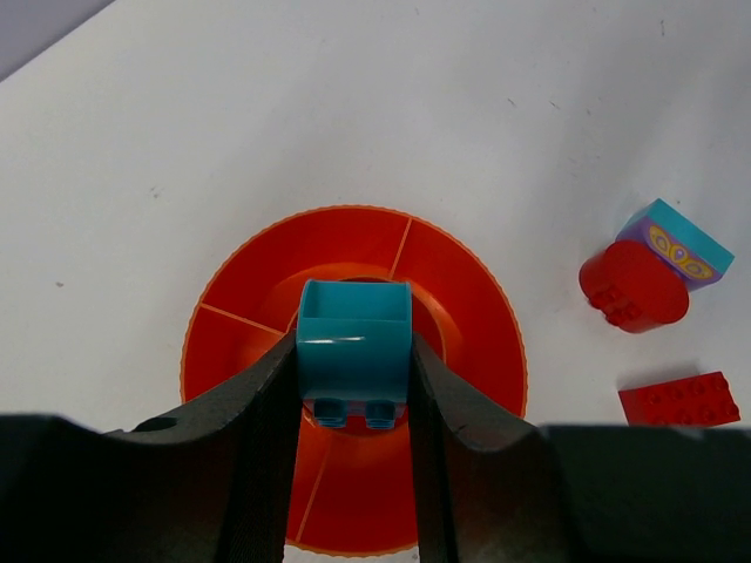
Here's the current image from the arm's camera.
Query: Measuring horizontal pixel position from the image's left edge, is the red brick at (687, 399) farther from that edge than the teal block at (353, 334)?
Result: Yes.
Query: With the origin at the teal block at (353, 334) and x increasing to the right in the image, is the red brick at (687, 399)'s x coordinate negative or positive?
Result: Positive.
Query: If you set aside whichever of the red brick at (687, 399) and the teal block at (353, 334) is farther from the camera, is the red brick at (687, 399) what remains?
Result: No.
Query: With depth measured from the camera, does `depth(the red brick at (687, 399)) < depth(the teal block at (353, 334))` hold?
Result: No.
